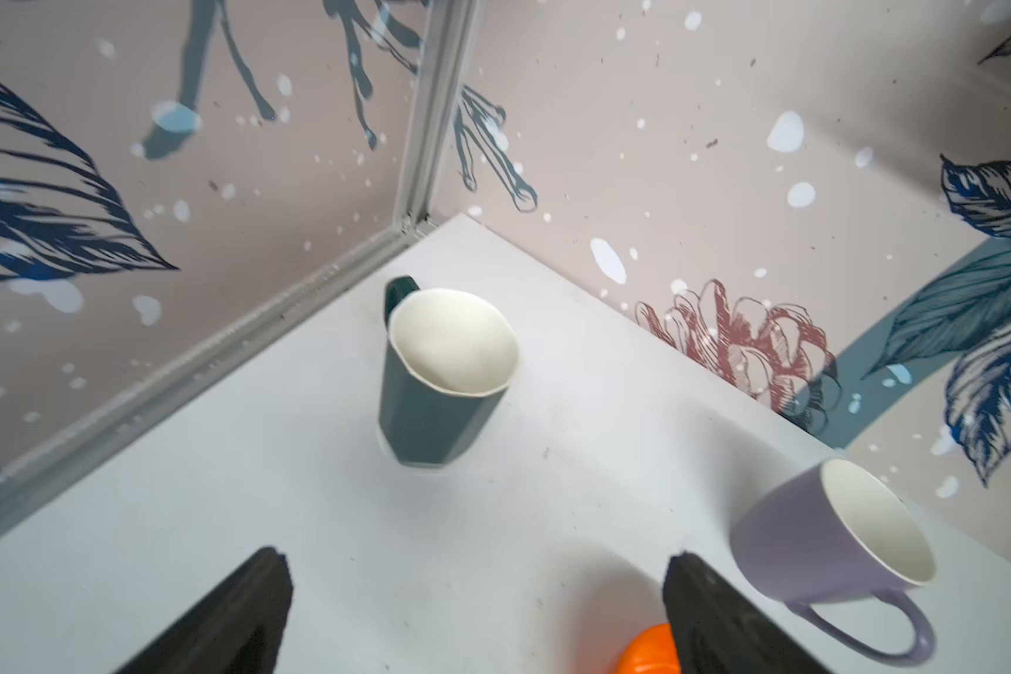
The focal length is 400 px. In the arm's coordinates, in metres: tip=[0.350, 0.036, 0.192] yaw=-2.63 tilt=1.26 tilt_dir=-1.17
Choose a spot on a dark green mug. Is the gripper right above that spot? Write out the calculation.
Dark green mug: pixel (450, 338)
Spot straight below the gripper: (375, 673)
Gap right in the picture ~ 0.011 m
Gap up in the picture ~ 0.171 m
Picture right, in the arm's axes = (cos(yaw), sin(yaw)) = (cos(-2.63), sin(-2.63)) = (-0.872, -0.490)
Picture up, in the arm's axes = (-sin(yaw), cos(yaw)) = (0.490, -0.872)
Move = gap right * picture right + gap up * picture up = 0.011 * (-0.872, -0.490) + 0.171 * (0.490, -0.872) = (0.074, -0.155) m
Target = tip + move = (0.350, 0.036) + (0.074, -0.155) = (0.424, -0.119) m
Distance to move = sqrt(0.074**2 + (-0.155)**2) = 0.172 m
Lined up (within 0.02 m)? 0.172 >= 0.02, so no
